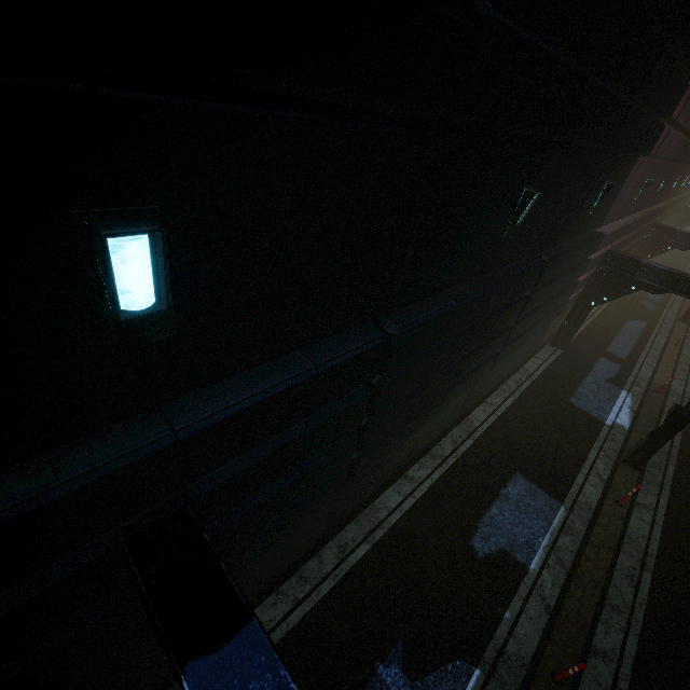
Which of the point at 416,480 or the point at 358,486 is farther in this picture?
the point at 416,480

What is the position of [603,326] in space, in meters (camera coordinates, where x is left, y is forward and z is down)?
(-14.91, 19.92, -1.09)

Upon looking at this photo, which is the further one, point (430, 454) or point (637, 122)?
point (430, 454)

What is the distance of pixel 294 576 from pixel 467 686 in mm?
3711

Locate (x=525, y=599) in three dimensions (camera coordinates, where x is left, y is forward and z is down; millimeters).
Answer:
(-4008, 7656, 5658)

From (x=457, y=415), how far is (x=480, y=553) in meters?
4.24

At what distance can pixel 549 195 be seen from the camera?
260 inches

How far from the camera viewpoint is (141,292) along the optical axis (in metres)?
2.11

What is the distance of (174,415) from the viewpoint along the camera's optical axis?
9.55 ft

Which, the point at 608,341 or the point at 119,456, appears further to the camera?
the point at 608,341

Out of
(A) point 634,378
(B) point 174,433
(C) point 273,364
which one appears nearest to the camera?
(B) point 174,433

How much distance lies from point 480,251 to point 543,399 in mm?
10300

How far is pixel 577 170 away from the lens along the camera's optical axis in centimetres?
699

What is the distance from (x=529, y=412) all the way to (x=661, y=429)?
3.60 m

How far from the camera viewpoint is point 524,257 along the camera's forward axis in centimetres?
754

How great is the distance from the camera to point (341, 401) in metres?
4.70

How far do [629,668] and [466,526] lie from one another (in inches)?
147

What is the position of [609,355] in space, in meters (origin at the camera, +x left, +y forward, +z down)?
(-13.25, 17.27, 0.51)

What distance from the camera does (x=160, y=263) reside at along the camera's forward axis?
2.11m

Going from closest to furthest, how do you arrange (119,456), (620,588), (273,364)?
(119,456) → (273,364) → (620,588)

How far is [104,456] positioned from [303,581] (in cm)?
637

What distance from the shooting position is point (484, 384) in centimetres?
1202

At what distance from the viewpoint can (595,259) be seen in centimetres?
1336
